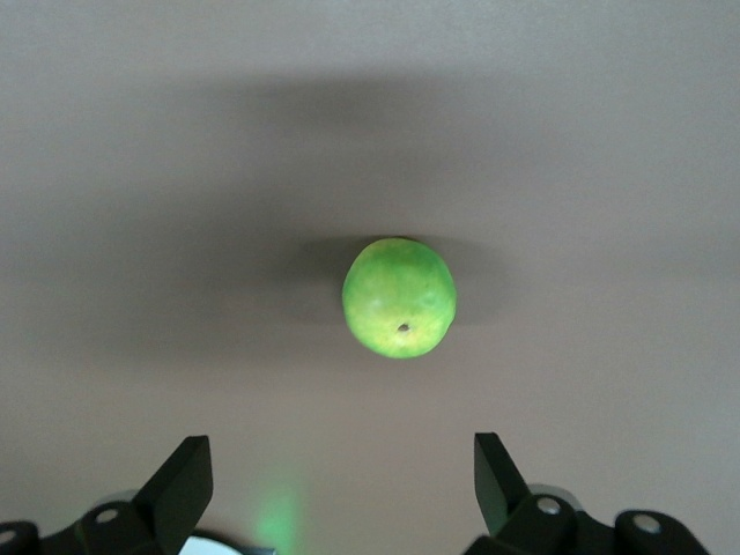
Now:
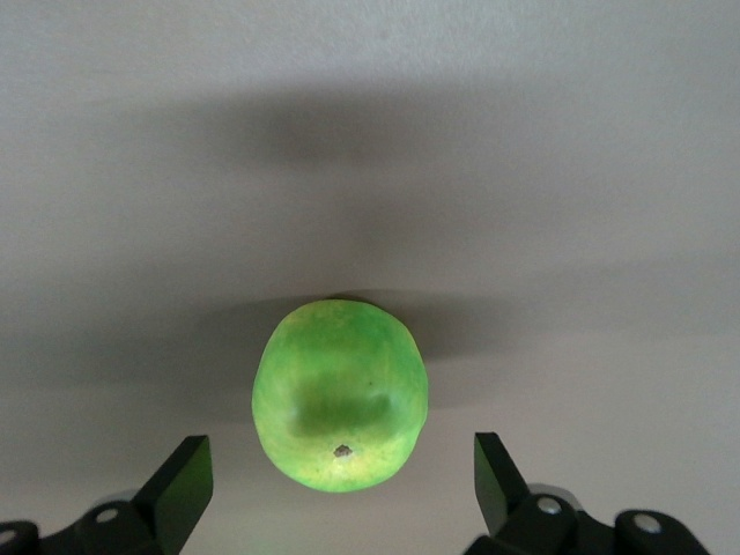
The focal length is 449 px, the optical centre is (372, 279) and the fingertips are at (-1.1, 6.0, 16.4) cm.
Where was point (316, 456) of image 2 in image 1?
[388, 328]
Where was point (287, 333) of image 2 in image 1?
[372, 254]
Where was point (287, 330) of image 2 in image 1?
[371, 252]
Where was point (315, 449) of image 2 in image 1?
[388, 323]
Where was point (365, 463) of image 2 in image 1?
[416, 337]
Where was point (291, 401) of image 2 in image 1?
[377, 293]
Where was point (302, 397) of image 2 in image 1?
[385, 290]
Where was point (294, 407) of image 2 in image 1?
[378, 297]
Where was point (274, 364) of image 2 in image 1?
[365, 271]
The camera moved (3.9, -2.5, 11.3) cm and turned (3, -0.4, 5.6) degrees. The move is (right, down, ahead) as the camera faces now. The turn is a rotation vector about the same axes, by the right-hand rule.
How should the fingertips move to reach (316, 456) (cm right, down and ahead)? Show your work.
Same point in image 1: (388, 328)
Lens distortion: small
Corrected for the turn = (388, 328) rotated by (-3, 0.4, -5.6) degrees = (397, 350)
Parallax in y = 350 − 456 = -106 px
Pixels from centre = 350 − 279 = 71 px
Depth = (focal length × move down − pixels from centre × move ahead) / parallax = (449 × (-2.5) − 71 × 11.3) / (-106) = (-1122.5 − 802.3) / (-106) = -1924.8 / (-106) = 18.2 cm
Right of the camera = (x − centre x) × depth / focal length = (316 − 372) × 18.2 / 449 = -2.3 cm
Down from the camera = (y − centre y) × depth / focal length = (456 − 279) × 18.2 / 449 = 7.2 cm
From the fingertips = (right, down, depth) − fingertips = (-2.3, 7.2, 18.2) − (-1.1, 6.0, 16.4) = (-1.2, 1.2, 1.8) cm
Would closing now pinch that exact spot? no
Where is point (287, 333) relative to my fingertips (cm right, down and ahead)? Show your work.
Same point in image 1: (372, 254)
Lens distortion: small
Corrected for the turn = (372, 254) rotated by (-3, 0.4, -5.6) degrees = (374, 277)
Parallax in x = 374 − 287 = 87 px
Pixels from centre = 374 − 372 = 2 px
Depth = (focal length × move right − pixels from centre × move ahead) / parallax = (449 × 3.9 − 2 × 11.3) / 87 = (1751.1 − 22.6) / 87 = 1728.5 / 87 = 19.9 cm
Right of the camera = (x − centre x) × depth / focal length = (287 − 372) × 19.9 / 449 = -3.8 cm
Down from the camera = (y − centre y) × depth / focal length = (333 − 279) × 19.9 / 449 = 2.4 cm
From the fingertips = (right, down, depth) − fingertips = (-3.8, 2.4, 19.9) − (-1.1, 6.0, 16.4) = (-2.7, -3.6, 3.5) cm
Would closing now pinch that exact spot? no
